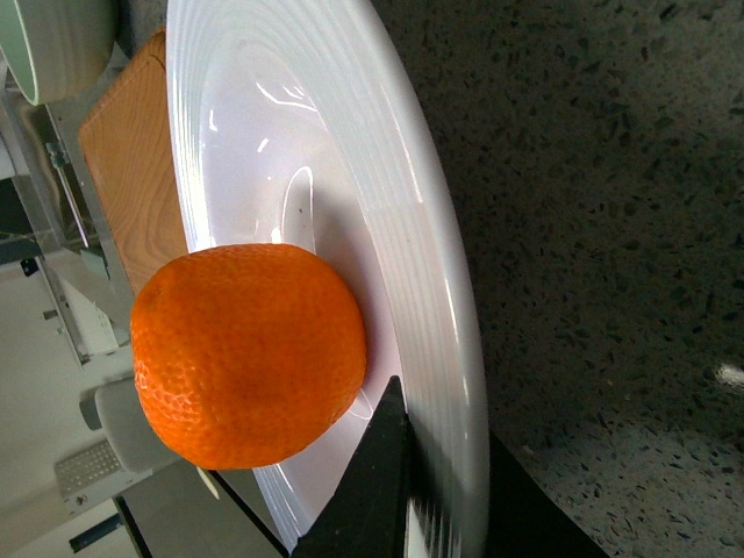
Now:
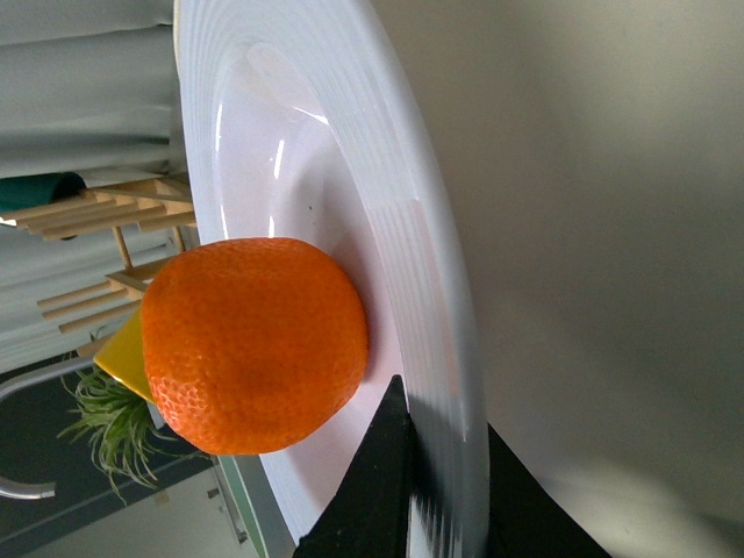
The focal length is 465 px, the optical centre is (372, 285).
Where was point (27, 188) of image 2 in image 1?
out of view
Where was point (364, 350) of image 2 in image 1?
moved
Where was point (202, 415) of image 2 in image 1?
moved
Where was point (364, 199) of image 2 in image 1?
moved
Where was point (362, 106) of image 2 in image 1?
moved
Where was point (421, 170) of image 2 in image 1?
moved
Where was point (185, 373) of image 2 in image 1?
moved
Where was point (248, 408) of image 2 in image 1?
moved
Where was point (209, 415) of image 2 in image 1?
moved
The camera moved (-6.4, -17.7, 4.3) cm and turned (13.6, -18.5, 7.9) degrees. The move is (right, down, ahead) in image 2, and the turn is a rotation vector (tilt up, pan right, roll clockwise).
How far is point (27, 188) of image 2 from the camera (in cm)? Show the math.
In image 1: out of view, so can't triangulate
Depth: about 42.8 cm
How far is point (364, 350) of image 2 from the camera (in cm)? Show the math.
In image 1: it moved, so can't triangulate
Depth: about 14.8 cm
